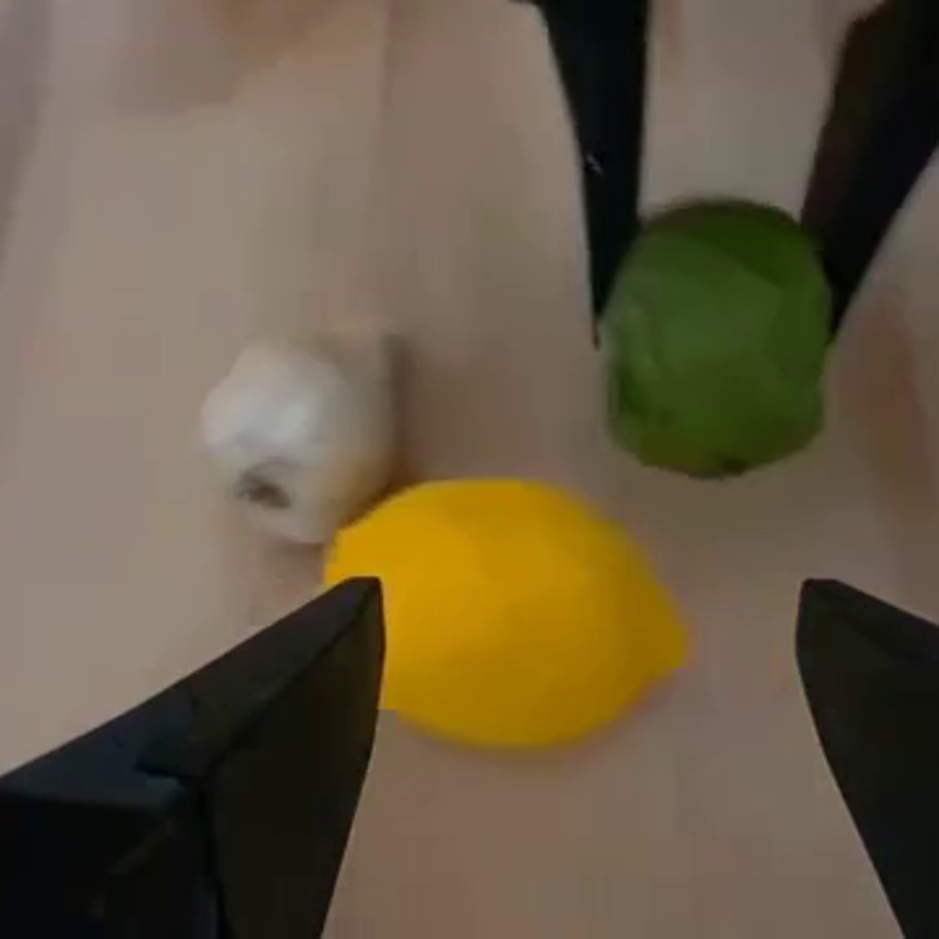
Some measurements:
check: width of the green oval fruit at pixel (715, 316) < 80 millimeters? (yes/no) Yes
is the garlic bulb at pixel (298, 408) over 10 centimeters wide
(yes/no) No
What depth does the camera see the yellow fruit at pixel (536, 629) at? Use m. 0.145 meters or so.
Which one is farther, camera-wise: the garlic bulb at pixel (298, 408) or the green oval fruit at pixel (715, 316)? The garlic bulb is the farther one.
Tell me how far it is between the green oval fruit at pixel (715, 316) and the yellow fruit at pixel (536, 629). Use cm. Around 6.1 centimeters, point to point.
